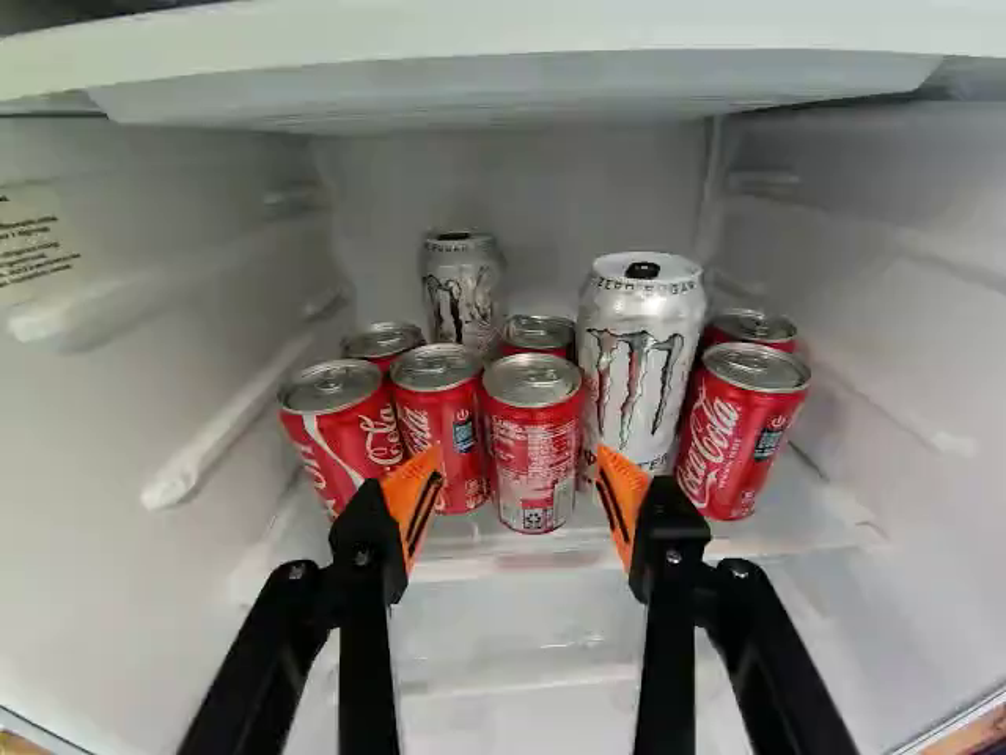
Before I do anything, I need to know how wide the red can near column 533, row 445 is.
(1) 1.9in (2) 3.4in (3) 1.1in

(1)

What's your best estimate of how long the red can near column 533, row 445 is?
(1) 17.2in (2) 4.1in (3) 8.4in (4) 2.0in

(2)

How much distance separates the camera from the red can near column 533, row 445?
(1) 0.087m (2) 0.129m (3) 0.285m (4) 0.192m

(4)

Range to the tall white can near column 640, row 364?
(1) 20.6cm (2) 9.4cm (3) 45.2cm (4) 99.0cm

(1)

